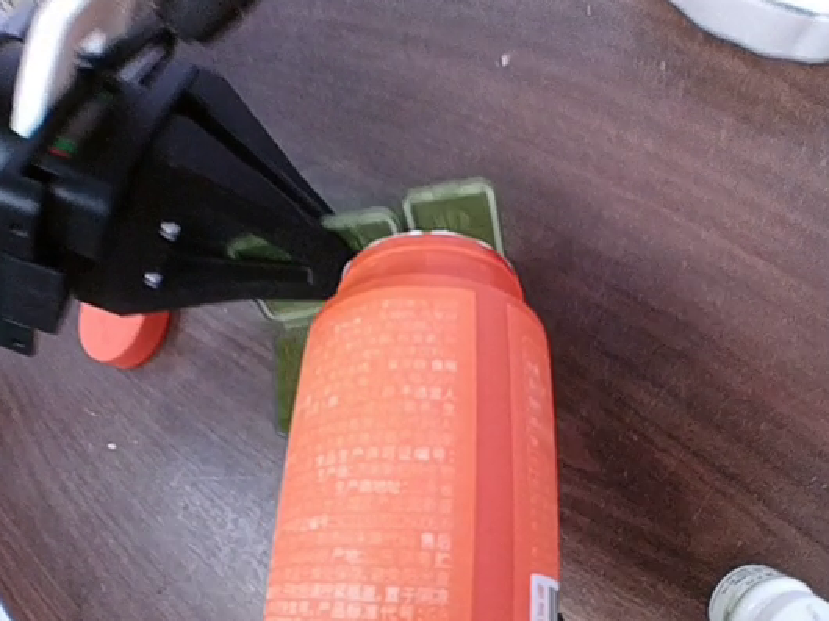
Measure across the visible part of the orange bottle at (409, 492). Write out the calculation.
Real size ~ 4.7 cm
Edges: (281, 490), (555, 495)
Size in the image = sqrt((555 - 281)**2 + (495 - 490)**2) = 274 px
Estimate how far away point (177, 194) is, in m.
0.118
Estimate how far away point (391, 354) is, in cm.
8.8
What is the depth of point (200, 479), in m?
0.220
